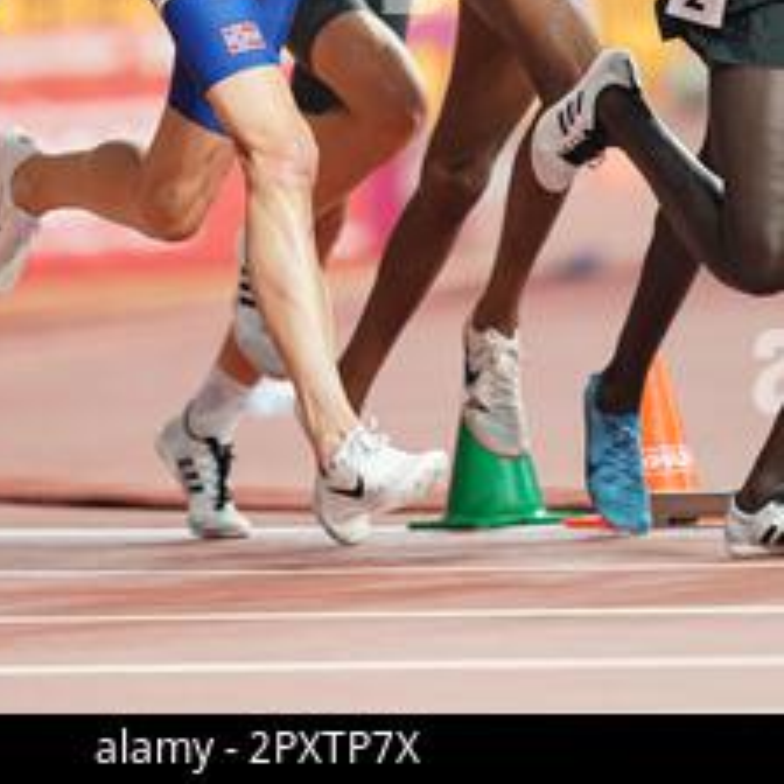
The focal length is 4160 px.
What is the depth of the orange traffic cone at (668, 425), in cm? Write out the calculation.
Opposite edges: (657, 356), (674, 494)
Actual size ≈ 34.6 cm
Size in the image = √((674 - 657)² + (494 - 356)²) = 139 px
Distance = focal length · actual size / size in the image = 4160 · 34.6 / 139 = 1035.5 cm
